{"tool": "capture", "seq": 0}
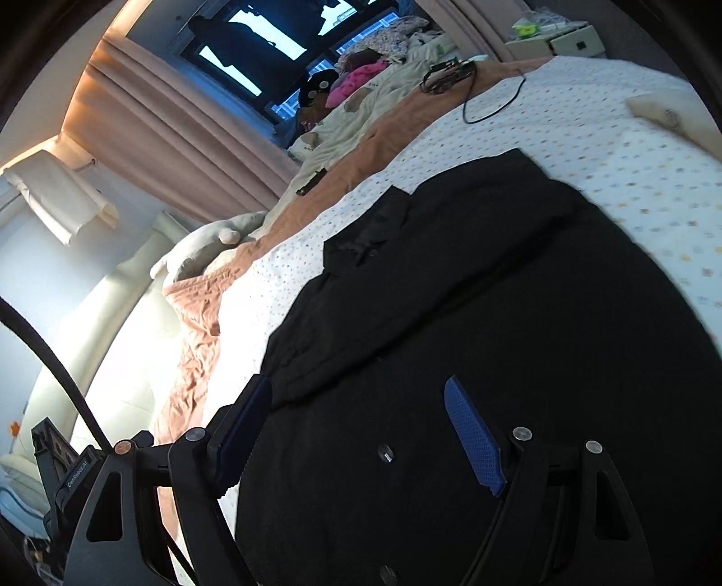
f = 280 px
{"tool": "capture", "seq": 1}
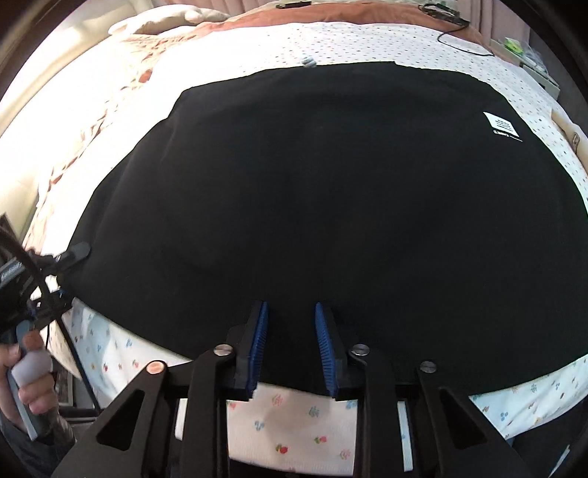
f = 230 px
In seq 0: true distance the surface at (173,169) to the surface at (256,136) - 55.5 centimeters
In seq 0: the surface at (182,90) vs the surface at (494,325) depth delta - 71.5 centimeters
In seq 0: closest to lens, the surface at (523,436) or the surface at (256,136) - the surface at (523,436)
